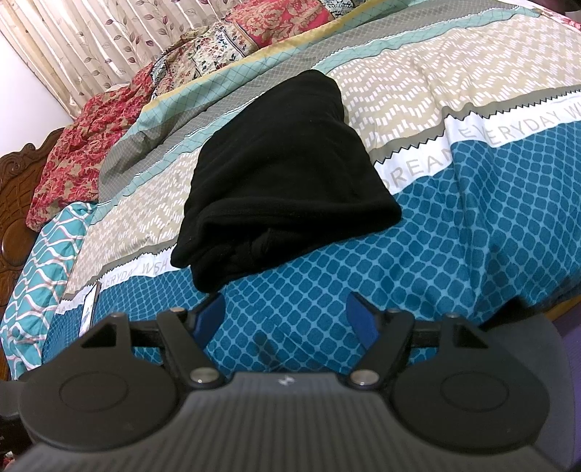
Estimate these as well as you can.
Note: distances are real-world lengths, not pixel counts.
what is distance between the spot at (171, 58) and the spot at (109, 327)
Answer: About 1100 millimetres
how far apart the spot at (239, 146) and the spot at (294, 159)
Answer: About 73 millimetres
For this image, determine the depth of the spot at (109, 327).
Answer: About 73 millimetres
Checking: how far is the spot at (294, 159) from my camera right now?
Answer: About 219 millimetres
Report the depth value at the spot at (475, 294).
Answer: About 129 millimetres
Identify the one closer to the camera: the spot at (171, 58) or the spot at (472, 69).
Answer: The spot at (472, 69)
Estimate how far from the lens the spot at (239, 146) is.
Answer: About 261 millimetres
